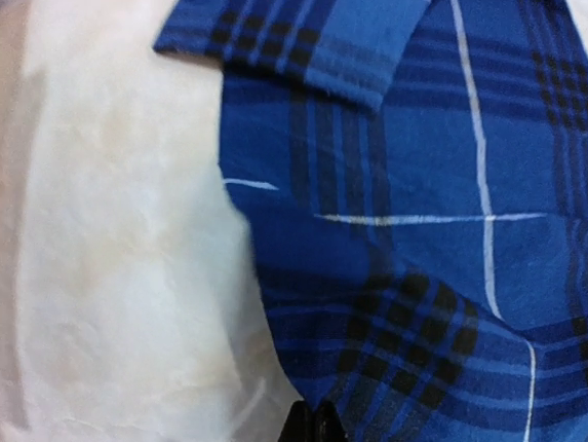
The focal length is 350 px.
To line up with the plaid cloth seen at (447, 235), the gripper must shift right.
The approach-axis offset between the TCP and the plaid cloth seen at (447, 235) is 4cm.
In the wrist view, the vertical jog that puts the tool tip in line with the plaid cloth seen at (447, 235) is 4cm up.
